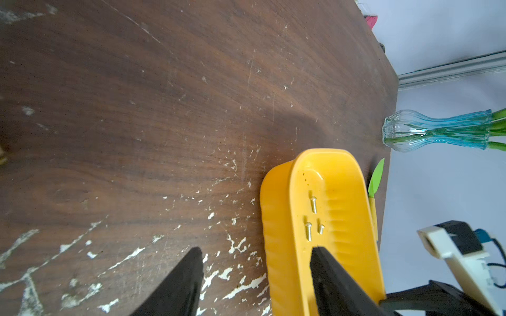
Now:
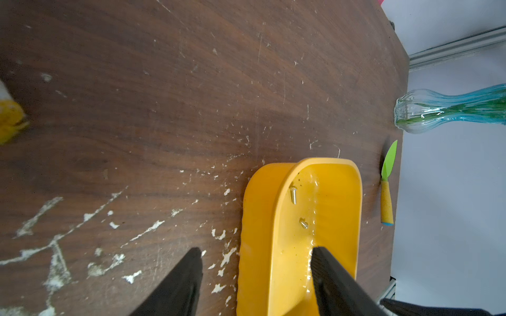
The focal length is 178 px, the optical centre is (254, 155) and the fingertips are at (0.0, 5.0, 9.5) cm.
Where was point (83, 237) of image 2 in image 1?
[58, 268]
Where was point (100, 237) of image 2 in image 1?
[77, 268]
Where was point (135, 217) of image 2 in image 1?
[114, 245]
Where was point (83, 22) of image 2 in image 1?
[70, 56]
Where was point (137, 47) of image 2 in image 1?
[125, 77]
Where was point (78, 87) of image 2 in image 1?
[60, 119]
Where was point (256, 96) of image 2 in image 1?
[245, 121]
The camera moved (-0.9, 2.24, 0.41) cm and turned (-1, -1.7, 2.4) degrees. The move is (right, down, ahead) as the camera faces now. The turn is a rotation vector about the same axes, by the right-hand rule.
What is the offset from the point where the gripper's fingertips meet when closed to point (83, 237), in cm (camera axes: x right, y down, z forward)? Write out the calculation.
In image 1: (58, 268)
Lens distortion: small
Corrected for the turn = (58, 268) rotated by (1, 1.7, -2.4) degrees = (76, 268)
Parallax in y = 268 - 237 = 31 px
Pixels from centre = 268 - 155 = 113 px
Depth = (focal length * move down - pixels from centre * move ahead) / parallax = (178 * 2.24 - 113 * 0.41) / 31 = (398.72 - 46.33) / 31 = 352.39 / 31 = 11.4 cm
Right of the camera: about -11.0 cm
Down from the camera: about 4.9 cm
Offset = (right, down, depth) - fingertips = (-11.0, 4.9, 11.4) - (0.0, 5.0, 9.5) = (-11.0, -0.1, 1.9) cm
Would the fingertips close on that exact spot? no
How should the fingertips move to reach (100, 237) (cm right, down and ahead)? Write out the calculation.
In image 1: (77, 268)
Lens distortion: small, but non-square pixels can throw off triangulation
Estimated depth: about 12.4 cm
Right of the camera: about -10.8 cm
Down from the camera: about 5.4 cm
Offset = (right, down, depth) - fingertips = (-10.8, 5.4, 12.4) - (0.0, 5.0, 9.5) = (-10.8, 0.4, 2.9) cm
Would the fingertips close on that exact spot? no
